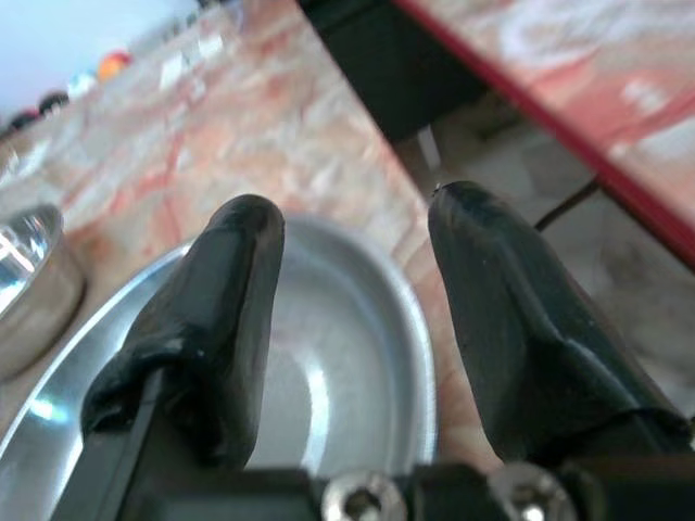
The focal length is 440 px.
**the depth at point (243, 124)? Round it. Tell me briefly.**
37 cm, roughly.

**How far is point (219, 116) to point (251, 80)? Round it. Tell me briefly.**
approx 6 cm

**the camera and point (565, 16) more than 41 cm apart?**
no

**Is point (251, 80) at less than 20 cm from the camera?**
no

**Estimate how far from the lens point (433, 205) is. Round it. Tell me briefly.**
Maybe 10 cm.

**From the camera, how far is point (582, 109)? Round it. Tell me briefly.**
19 cm from the camera.

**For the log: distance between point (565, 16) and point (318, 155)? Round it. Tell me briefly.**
That's roughly 16 cm.

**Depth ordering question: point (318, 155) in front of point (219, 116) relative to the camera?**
yes

